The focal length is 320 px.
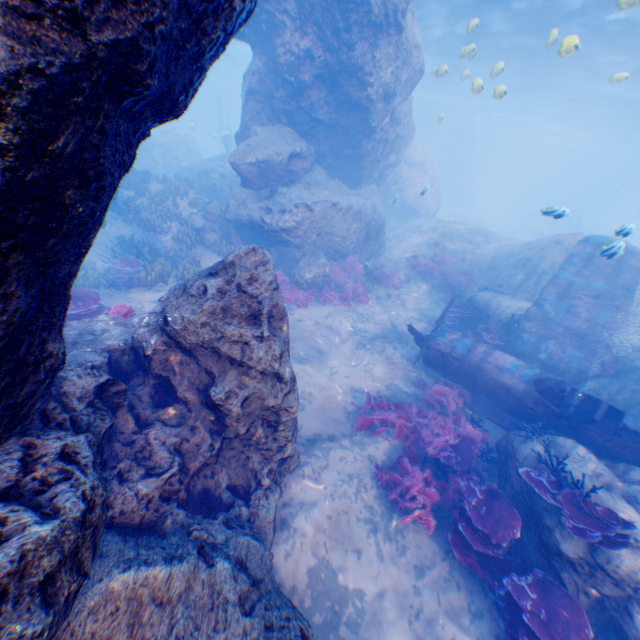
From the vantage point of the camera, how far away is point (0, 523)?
2.04 metres

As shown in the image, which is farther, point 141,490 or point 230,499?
point 230,499

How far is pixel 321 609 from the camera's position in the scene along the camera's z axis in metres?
4.93

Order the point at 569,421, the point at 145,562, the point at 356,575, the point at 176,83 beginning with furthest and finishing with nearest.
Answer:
the point at 569,421
the point at 356,575
the point at 145,562
the point at 176,83

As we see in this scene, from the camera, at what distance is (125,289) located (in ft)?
35.0

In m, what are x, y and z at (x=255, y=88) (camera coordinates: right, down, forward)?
(-2.63, -9.43, 13.04)

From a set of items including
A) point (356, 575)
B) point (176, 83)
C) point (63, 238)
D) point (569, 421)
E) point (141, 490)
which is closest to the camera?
point (63, 238)

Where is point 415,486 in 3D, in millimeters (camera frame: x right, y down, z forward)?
(1924, 3354, 6445)

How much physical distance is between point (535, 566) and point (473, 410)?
398 cm

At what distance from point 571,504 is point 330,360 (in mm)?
6358

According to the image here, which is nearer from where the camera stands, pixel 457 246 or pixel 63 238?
pixel 63 238

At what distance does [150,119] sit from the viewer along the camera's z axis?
2793 mm

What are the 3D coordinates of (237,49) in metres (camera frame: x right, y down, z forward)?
(-9.37, -30.72, 36.34)

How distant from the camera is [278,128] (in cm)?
1338

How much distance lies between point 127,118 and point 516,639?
27.8ft

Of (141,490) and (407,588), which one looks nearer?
(141,490)

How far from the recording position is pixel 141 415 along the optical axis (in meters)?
4.69

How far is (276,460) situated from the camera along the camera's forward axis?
18.1 ft

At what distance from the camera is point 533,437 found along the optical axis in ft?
23.9

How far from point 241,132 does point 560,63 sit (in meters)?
24.5

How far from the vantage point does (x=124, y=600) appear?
2844 mm

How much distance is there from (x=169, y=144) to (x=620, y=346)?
3182 centimetres

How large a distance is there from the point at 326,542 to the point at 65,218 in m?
5.98
